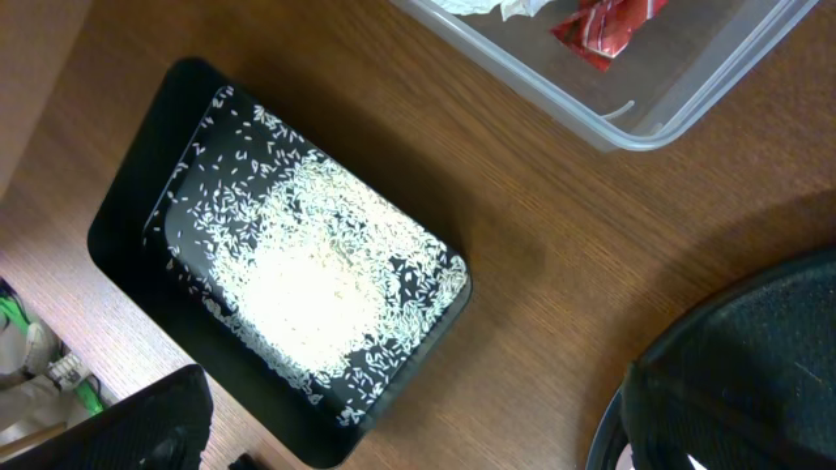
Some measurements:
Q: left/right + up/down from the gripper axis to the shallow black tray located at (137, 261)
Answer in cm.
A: It's 24.3 centimetres to the left and 10.7 centimetres down in the gripper's frame.
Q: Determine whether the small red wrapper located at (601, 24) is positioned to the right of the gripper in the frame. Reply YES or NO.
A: YES
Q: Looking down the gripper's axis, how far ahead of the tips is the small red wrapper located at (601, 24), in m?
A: Around 0.195 metres to go.
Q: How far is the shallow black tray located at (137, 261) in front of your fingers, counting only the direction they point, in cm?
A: Approx. 24.5 centimetres.
